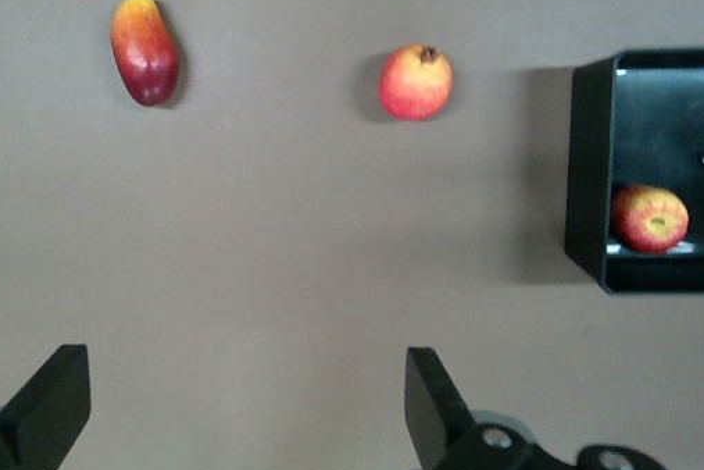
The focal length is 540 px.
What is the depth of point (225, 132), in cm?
64.0
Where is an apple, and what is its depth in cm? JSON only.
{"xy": [650, 220], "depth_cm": 55.5}
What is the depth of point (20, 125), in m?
0.66
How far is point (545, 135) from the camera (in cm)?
61.8
